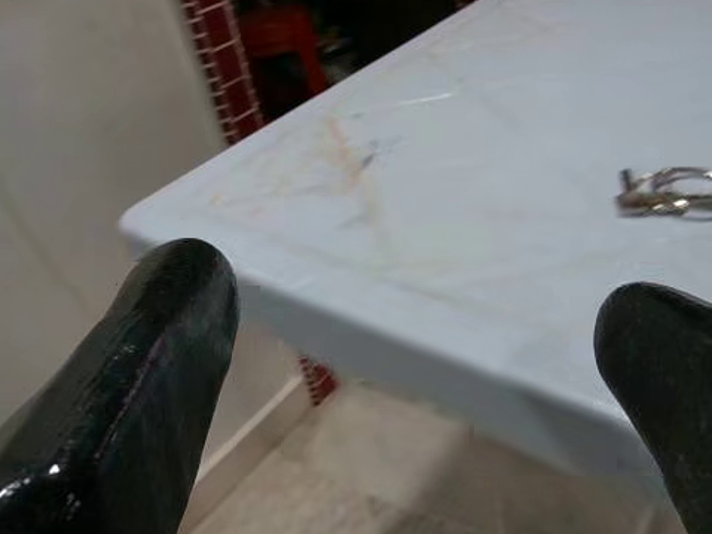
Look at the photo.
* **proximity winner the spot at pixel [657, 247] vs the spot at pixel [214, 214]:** The spot at pixel [657, 247]
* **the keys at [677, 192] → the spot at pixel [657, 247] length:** 4.9 centimeters
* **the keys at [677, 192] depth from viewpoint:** 29.3 centimeters
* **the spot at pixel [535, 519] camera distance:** 89.4 centimeters
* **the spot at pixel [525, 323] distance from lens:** 24.2 centimeters
